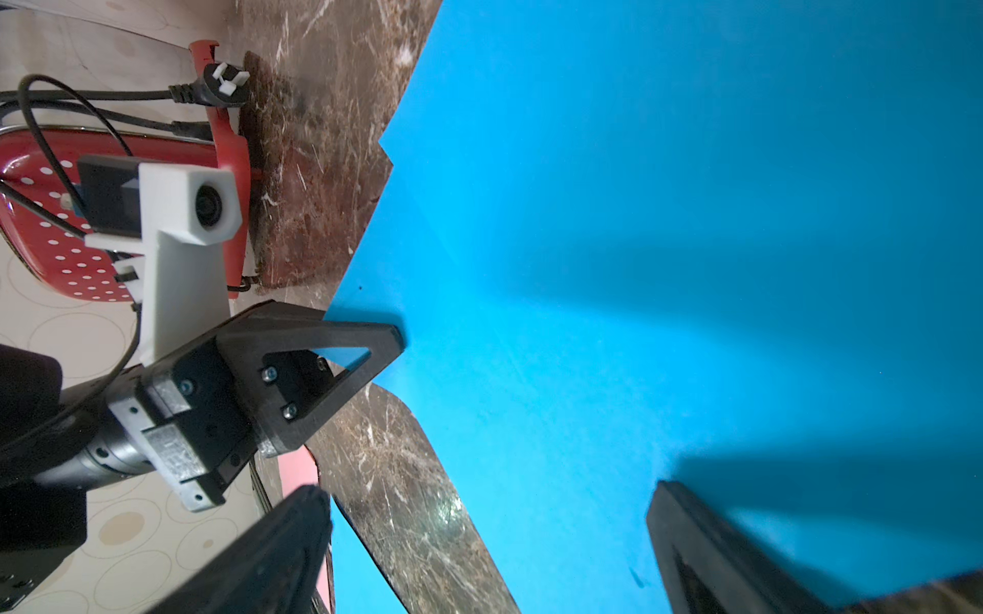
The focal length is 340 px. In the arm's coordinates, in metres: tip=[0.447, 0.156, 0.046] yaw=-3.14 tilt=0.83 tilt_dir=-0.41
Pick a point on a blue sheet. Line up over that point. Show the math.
Blue sheet: pixel (667, 259)
Where the gripper would land: (563, 449)
Gap right in the image ~ 0.029 m
Gap up in the image ~ 0.063 m
Image right, in the arm's axes = (cos(yaw), sin(yaw)) = (cos(-3.14), sin(-3.14)) = (-1.000, -0.002)
Image up, in the arm's axes = (-sin(yaw), cos(yaw)) = (0.002, -1.000)
Move = gap right * image right + gap up * image up = 0.029 * (-1.000, -0.002) + 0.063 * (0.002, -1.000) = (-0.029, -0.063) m
Goal = tip + move = (0.447, 0.156) + (-0.029, -0.063) = (0.418, 0.093) m
Distance to move = sqrt((-0.029)**2 + (-0.063)**2) = 0.069 m
Lined up already (within 0.02 m)? 0.069 >= 0.02, so no
